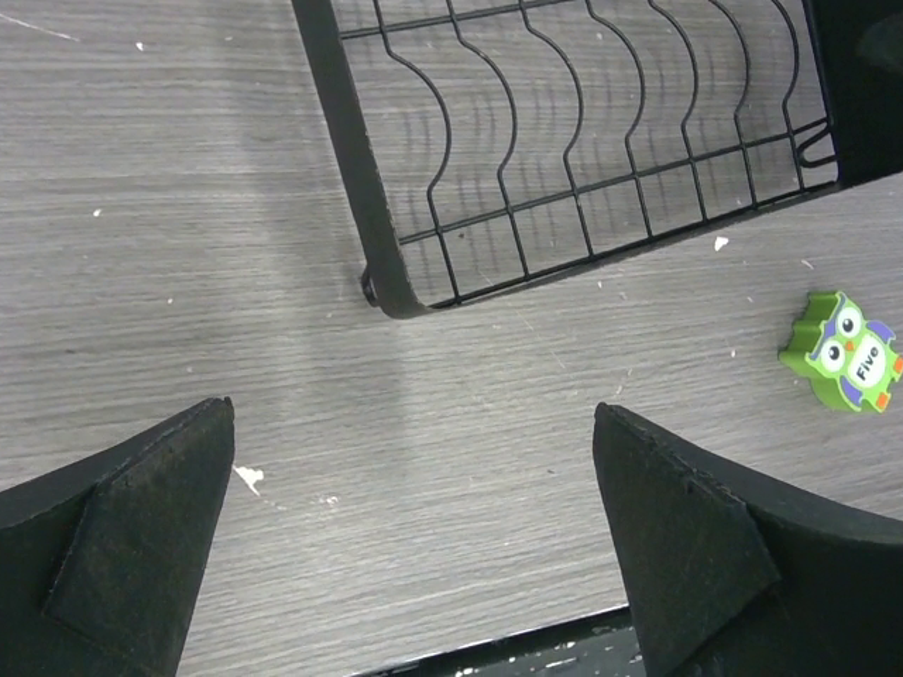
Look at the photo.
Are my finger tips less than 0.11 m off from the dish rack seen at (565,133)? No
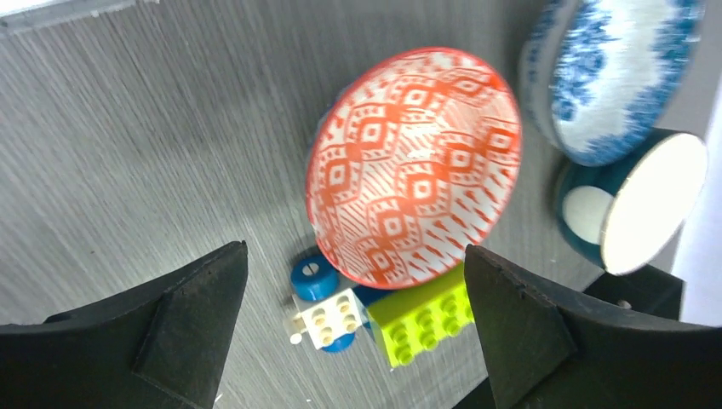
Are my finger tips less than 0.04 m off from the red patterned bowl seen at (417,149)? No
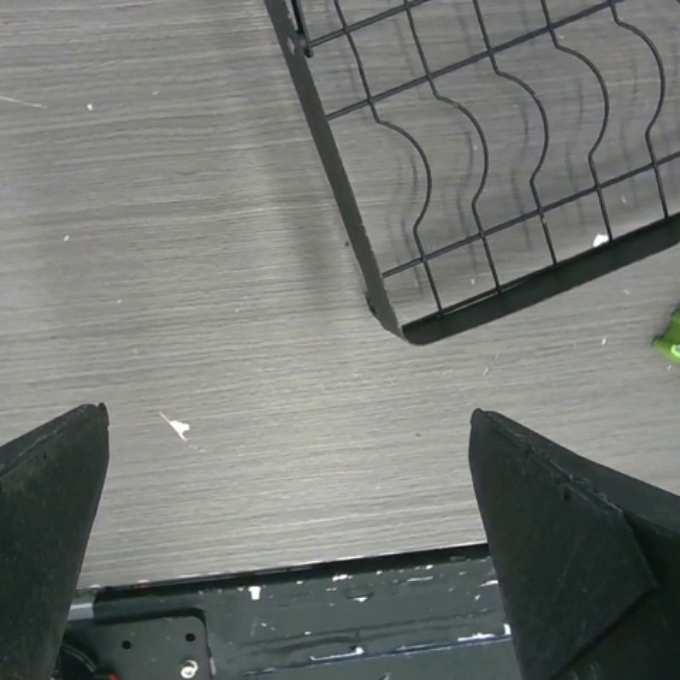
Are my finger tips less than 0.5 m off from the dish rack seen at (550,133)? Yes
